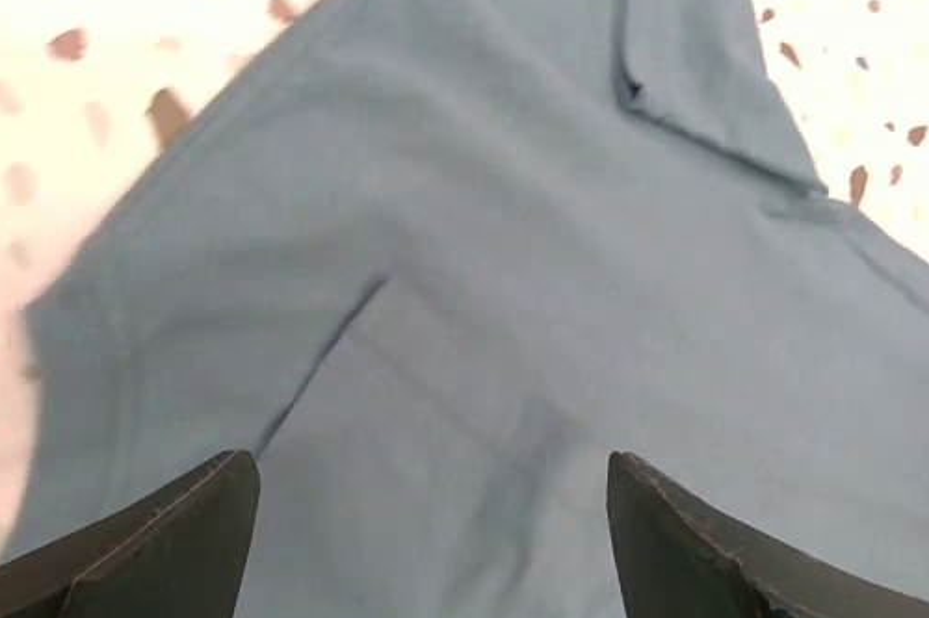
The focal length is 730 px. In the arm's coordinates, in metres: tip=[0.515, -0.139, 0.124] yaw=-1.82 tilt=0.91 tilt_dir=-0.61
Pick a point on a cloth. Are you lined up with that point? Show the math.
Cloth: pixel (413, 273)
Going straight down, the gripper lands at: (305, 412)
Gap right in the image ~ 0.038 m
Gap up in the image ~ 0.049 m
Image right, in the arm's axes = (cos(yaw), sin(yaw)) = (cos(-1.82), sin(-1.82)) = (-0.247, -0.969)
Image up, in the arm's axes = (-sin(yaw), cos(yaw)) = (0.969, -0.247)
Move = gap right * image right + gap up * image up = 0.038 * (-0.247, -0.969) + 0.049 * (0.969, -0.247) = (0.038, -0.049) m
Target = tip + move = (0.515, -0.139) + (0.038, -0.049) = (0.553, -0.188) m
Distance to move = sqrt(0.038**2 + (-0.049)**2) = 0.062 m
Lined up (within 0.02 m)? 0.062 >= 0.02, so no
